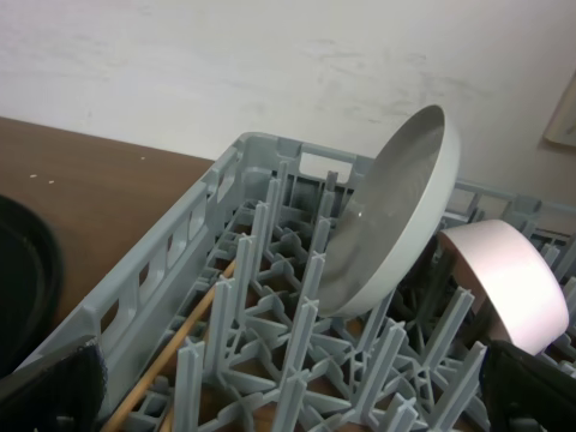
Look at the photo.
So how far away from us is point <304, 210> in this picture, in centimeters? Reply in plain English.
Point <304, 210> lies at roughly 49.7cm from the camera.

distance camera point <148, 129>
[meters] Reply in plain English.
Measured from the camera, point <148, 129> is 0.621m away.

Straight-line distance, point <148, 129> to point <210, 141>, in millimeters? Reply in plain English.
Point <210, 141> lies at a distance from point <148, 129> of about 102mm.

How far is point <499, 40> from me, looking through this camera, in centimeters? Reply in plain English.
From the lens, point <499, 40> is about 51.3cm away.

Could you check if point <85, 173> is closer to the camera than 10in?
No

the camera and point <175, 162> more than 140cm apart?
No

